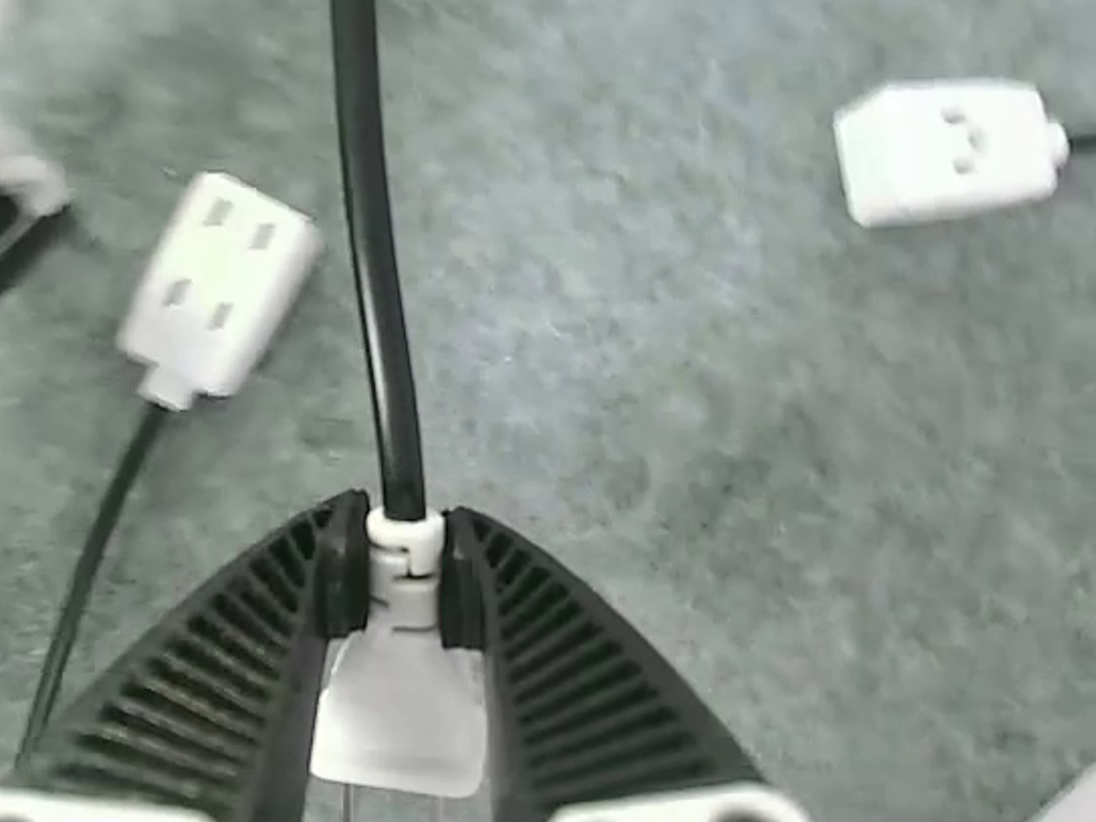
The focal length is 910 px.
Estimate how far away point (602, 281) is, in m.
0.25
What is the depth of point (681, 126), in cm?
25.3
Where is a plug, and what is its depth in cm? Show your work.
Position in the image: (237, 251)
Opposite edges: (161, 404), (265, 196)
Size in pixels = √((265 − 161)² + (404 − 196)²) = 233 px
Real size ≈ 6.1 cm
Distance = focal length × real size / size in pixels = 910 × 6.1 / 233 = 23.8 cm
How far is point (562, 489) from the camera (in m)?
0.24
